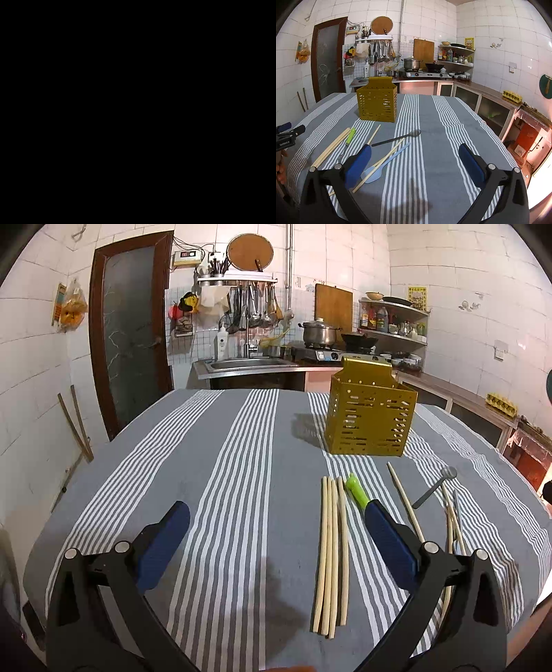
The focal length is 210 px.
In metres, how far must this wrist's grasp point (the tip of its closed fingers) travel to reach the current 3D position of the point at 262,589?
0.104

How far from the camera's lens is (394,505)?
0.834ft

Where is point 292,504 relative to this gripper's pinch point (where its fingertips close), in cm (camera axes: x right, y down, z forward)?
(2.2, 4.2, 13.1)

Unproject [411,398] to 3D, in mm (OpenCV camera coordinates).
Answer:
(238, -80, 311)

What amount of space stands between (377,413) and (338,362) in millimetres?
1144

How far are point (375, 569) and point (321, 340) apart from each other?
1.446 meters

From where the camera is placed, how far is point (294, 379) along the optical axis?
127.3cm

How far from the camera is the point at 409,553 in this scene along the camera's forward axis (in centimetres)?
6.1

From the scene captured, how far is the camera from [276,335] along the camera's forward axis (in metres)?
1.538

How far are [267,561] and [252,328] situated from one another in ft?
5.067

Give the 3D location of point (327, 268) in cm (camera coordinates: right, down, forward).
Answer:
(47.4, -158.2, 140.0)

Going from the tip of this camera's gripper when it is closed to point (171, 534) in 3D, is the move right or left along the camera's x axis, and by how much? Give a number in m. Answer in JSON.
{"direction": "left", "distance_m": 0.047}

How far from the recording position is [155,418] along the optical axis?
1.516ft

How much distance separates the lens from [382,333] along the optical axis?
1661mm

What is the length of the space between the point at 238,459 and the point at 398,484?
256 mm

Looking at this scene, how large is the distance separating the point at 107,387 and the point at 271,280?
1.485 meters

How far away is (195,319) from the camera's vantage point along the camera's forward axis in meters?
1.264

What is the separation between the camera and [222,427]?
0.436 meters

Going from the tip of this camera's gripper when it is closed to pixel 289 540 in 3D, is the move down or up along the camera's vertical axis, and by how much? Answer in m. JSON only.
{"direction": "down", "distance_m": 0.069}

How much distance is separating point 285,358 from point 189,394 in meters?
1.032

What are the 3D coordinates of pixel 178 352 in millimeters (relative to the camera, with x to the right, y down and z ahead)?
(-708, -674, 1335)

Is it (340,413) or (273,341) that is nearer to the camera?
(340,413)

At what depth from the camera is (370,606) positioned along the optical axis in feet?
0.454

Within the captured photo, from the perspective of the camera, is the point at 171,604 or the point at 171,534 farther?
the point at 171,604

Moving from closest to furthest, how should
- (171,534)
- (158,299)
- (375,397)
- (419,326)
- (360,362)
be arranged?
(171,534), (375,397), (360,362), (158,299), (419,326)

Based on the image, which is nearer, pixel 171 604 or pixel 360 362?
pixel 171 604

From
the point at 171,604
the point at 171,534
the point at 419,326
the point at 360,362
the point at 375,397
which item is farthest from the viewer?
the point at 419,326
